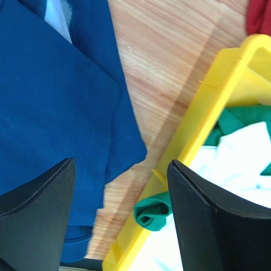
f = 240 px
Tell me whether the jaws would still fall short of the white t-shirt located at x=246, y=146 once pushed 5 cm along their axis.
Yes.

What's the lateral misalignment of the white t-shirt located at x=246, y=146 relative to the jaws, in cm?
Right 15.3 cm.

